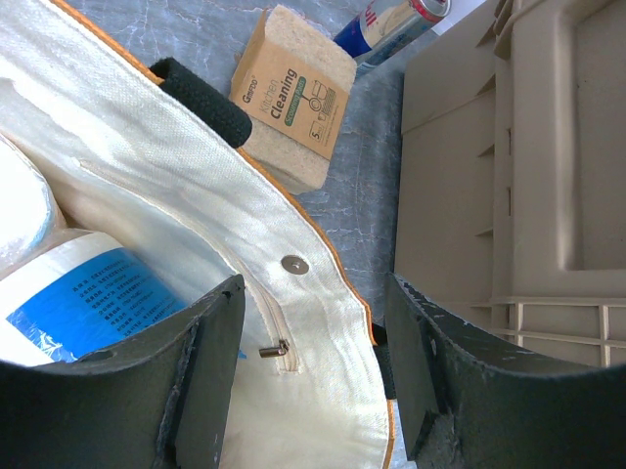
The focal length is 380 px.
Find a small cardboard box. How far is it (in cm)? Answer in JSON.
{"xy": [277, 88], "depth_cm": 32.9}
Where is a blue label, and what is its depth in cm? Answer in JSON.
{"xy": [110, 298], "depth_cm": 18.0}
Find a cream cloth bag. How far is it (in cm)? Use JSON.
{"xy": [133, 166], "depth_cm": 14.0}
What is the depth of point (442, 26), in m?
0.55
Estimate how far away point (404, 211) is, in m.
0.43
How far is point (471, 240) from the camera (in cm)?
33.7
